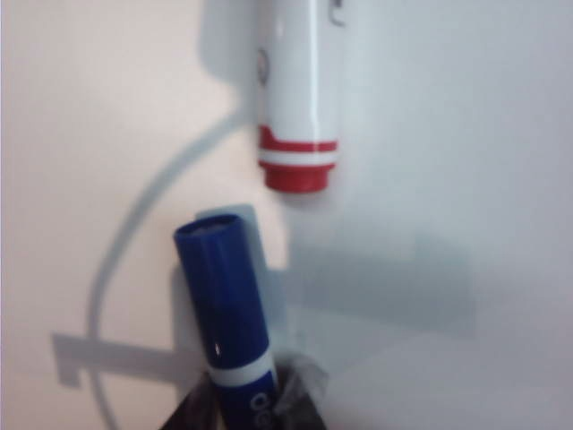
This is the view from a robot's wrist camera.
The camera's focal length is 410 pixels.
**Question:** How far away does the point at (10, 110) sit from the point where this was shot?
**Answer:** That's 0.095 metres.

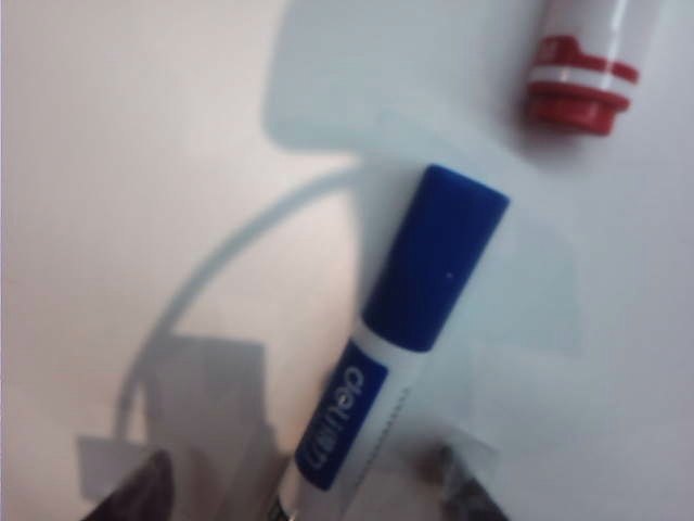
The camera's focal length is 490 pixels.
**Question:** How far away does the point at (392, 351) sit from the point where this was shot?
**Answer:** That's 0.088 metres.

